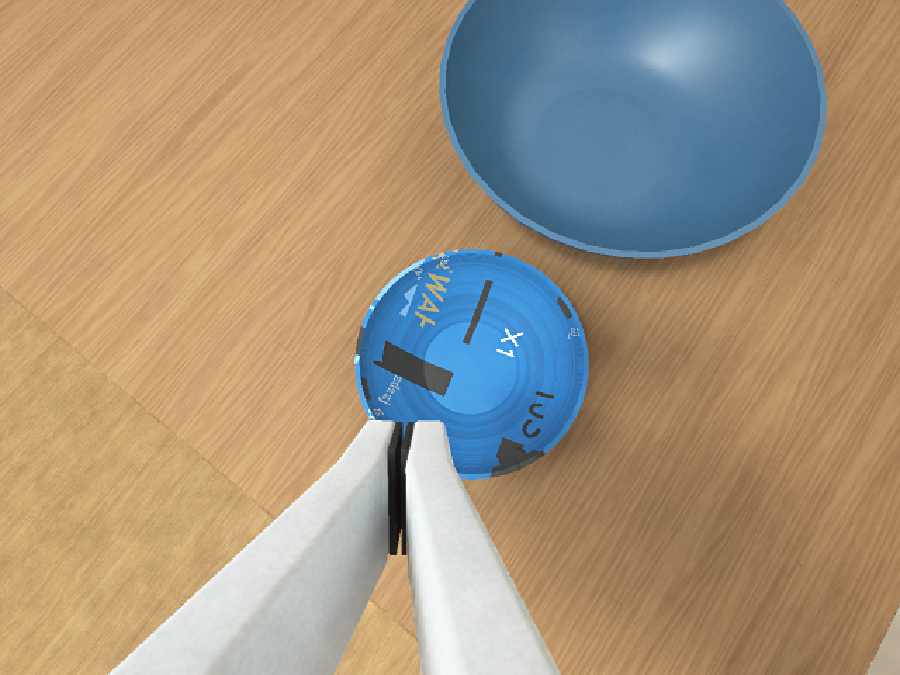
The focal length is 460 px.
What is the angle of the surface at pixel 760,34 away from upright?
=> 29°
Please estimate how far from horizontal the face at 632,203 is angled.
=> 7°
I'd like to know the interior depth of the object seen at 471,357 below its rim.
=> 27 mm
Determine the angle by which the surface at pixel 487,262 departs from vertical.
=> 33°
